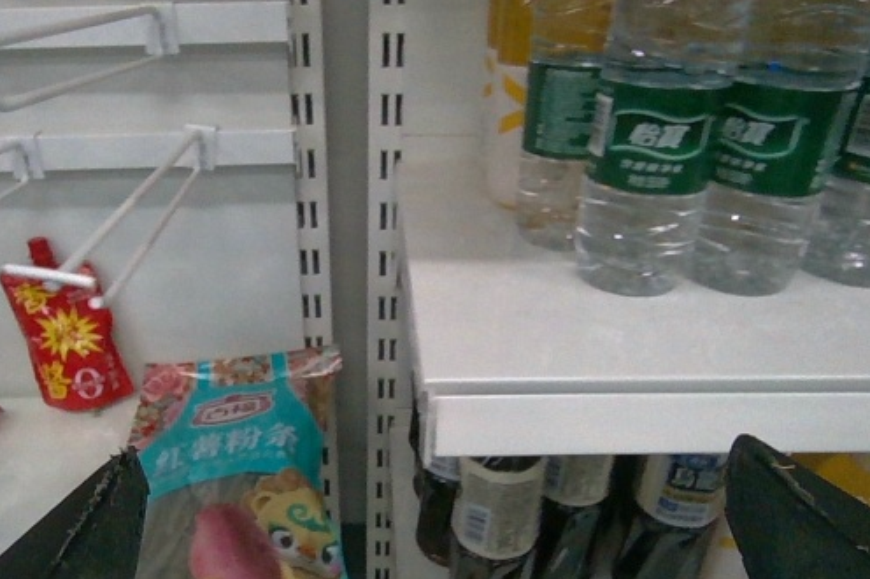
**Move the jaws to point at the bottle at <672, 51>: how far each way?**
Translate 14.1 cm right and 1.2 cm up.

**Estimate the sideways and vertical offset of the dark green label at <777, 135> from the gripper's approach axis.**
Go 20.2 cm right and 2.7 cm down.

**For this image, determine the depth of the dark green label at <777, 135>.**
35.5 cm, roughly.

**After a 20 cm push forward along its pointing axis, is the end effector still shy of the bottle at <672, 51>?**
yep

